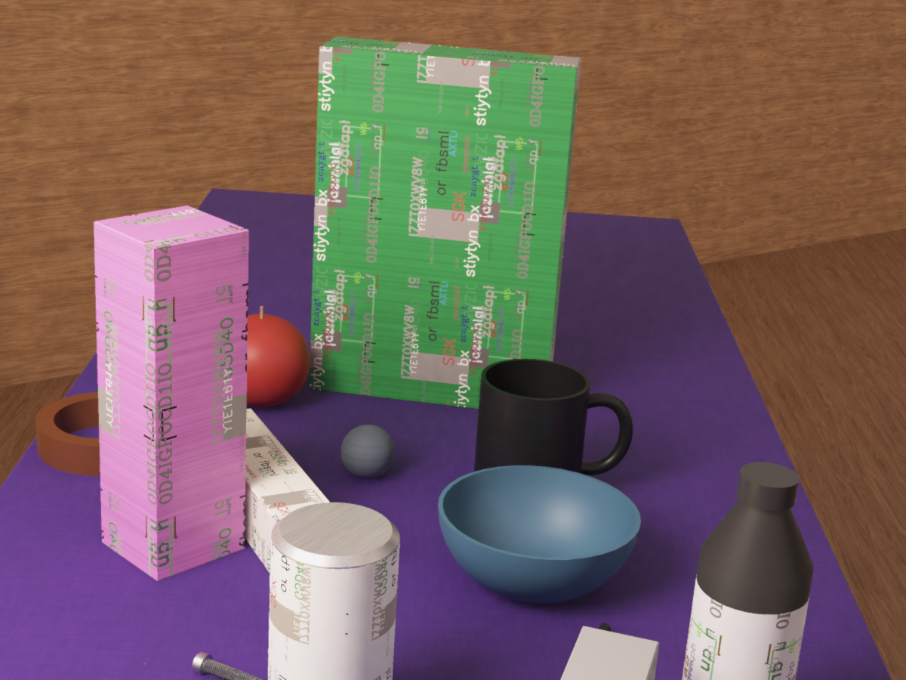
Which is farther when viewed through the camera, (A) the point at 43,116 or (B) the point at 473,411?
(A) the point at 43,116

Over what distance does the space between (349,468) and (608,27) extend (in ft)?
10.389

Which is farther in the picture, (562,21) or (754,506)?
(562,21)

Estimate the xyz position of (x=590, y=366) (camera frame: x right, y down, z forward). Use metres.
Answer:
(0.125, 0.024, 1.316)

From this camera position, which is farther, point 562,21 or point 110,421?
point 562,21

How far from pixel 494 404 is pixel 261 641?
0.811 ft

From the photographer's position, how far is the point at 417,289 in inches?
46.42

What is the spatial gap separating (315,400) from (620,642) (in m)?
0.521

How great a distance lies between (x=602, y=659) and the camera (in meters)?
0.718

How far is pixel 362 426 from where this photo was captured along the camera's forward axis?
1.064m

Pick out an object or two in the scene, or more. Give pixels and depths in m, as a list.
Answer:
- bowl [538,528]: 0.985 m
- bottle [751,585]: 0.734 m

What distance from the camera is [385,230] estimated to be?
1166mm

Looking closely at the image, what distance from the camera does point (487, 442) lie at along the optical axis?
3.360 ft

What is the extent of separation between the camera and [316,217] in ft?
3.842

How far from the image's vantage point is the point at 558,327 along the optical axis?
4.624 ft

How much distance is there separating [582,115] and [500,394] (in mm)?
3167

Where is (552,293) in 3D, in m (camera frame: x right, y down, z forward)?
(0.080, -0.037, 1.163)

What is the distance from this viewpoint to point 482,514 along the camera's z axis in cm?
97.8
